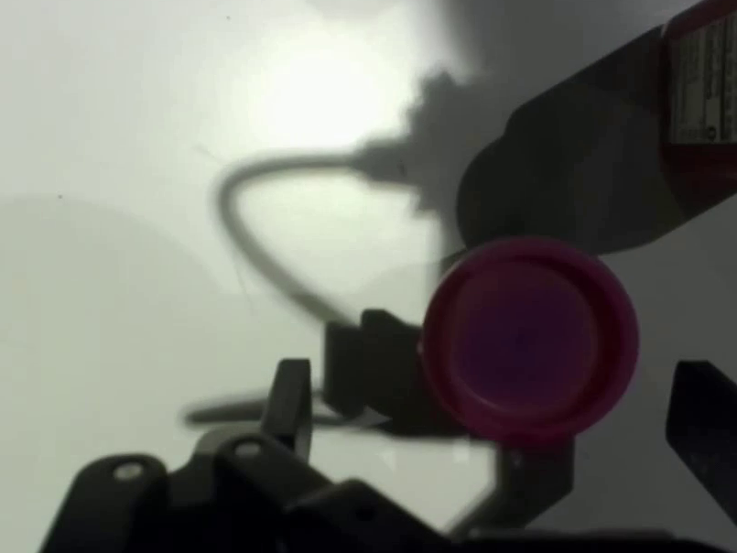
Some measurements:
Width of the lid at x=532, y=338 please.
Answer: 5.0 cm.
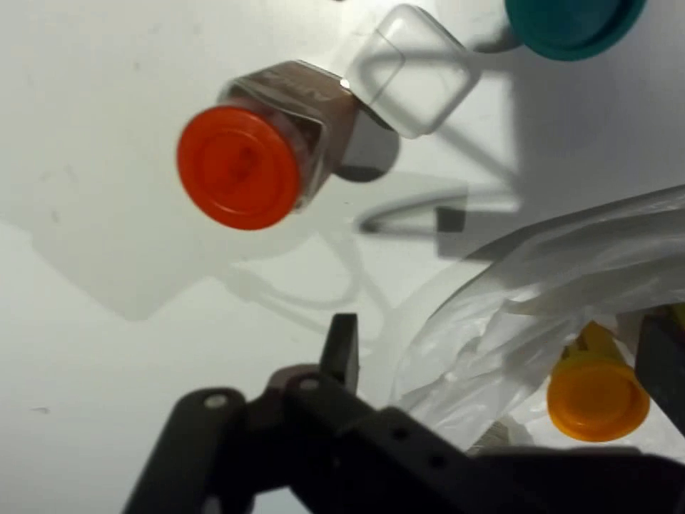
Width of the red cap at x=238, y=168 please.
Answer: 4.4 cm.
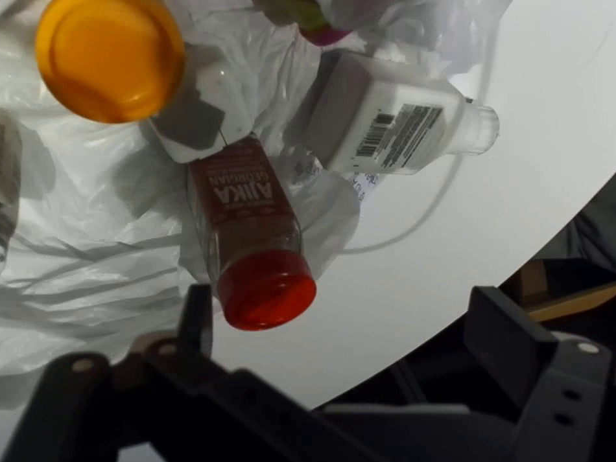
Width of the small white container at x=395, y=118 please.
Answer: 6.0 cm.
